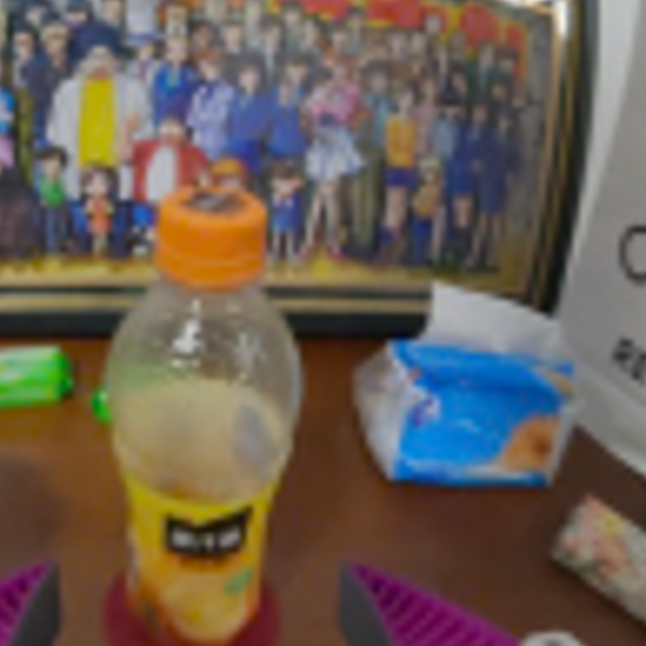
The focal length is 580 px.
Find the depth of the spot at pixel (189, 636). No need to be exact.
240 millimetres
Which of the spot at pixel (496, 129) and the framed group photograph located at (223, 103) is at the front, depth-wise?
the framed group photograph located at (223, 103)
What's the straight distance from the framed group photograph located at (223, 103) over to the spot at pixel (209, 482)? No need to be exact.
324 millimetres
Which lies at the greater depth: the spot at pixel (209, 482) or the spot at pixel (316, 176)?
the spot at pixel (316, 176)
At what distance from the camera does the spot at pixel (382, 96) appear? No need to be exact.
440 millimetres
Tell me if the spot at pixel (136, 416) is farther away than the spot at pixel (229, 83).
no
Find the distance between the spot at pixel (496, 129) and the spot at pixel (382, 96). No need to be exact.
112 millimetres
